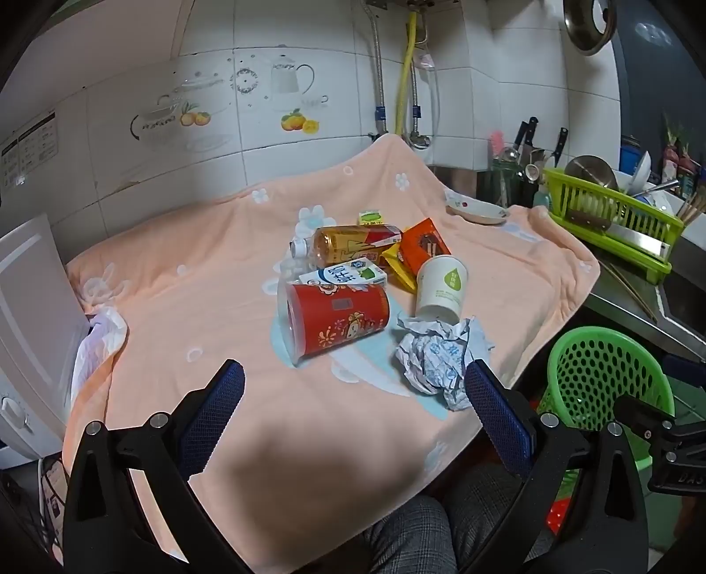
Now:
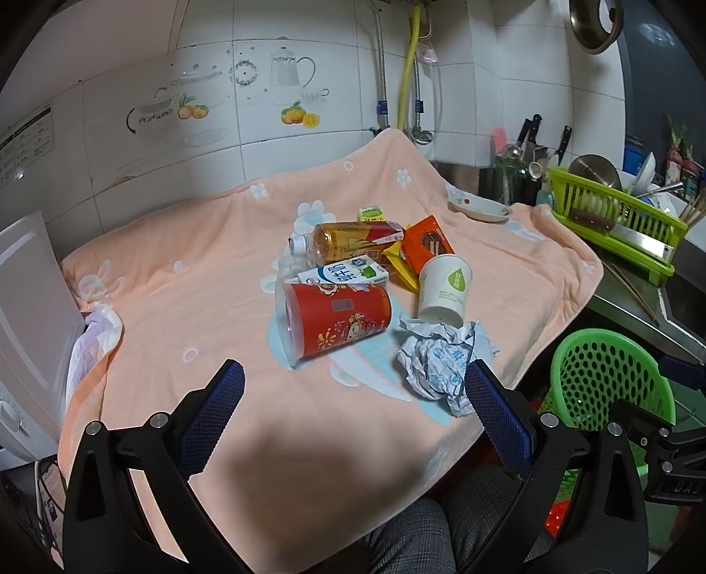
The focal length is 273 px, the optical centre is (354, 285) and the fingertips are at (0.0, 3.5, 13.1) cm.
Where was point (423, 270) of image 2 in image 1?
[421, 271]
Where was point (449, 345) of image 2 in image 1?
[444, 341]
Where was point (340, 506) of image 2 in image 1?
[341, 500]
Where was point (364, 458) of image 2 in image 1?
[364, 453]
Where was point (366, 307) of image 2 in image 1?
[365, 306]
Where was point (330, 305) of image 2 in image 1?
[330, 304]
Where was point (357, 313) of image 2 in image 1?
[356, 312]
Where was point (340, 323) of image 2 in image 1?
[340, 321]
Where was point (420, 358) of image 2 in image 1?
[417, 354]
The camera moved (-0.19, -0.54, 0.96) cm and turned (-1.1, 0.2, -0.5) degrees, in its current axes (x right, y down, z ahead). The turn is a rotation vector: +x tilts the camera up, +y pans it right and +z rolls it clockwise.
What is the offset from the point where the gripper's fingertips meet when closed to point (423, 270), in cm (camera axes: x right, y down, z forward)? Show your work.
Match in image 1: (421, 271)
Lens distortion: small
With the camera's turn undone = (421, 271) rotated by (1.1, -0.2, 0.5) degrees = (420, 266)
Shift in y = 266 − 270 = -4 px, too small to triangulate
Estimated depth ≈ 33.5 cm
Right of the camera ≈ 8.7 cm
Down from the camera ≈ -1.8 cm
Offset = (right, down, depth) − fingertips = (8.7, -1.8, 33.5) − (0.0, 3.5, 13.1) = (8.7, -5.3, 20.4) cm
Would the fingertips close on that exact spot? no
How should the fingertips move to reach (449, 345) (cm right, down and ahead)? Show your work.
Match in image 1: (444, 341)
Lens distortion: small
With the camera's turn undone = (444, 341) rotated by (1.1, -0.2, 0.5) degrees = (442, 336)
Shift in y = 336 − 345 = -9 px, too small to triangulate
Estimated depth ≈ 22.4 cm
Right of the camera ≈ 8.3 cm
Down from the camera ≈ 5.2 cm
Offset = (right, down, depth) − fingertips = (8.3, 5.2, 22.4) − (0.0, 3.5, 13.1) = (8.3, 1.7, 9.3) cm
Would the fingertips close on that exact spot? no
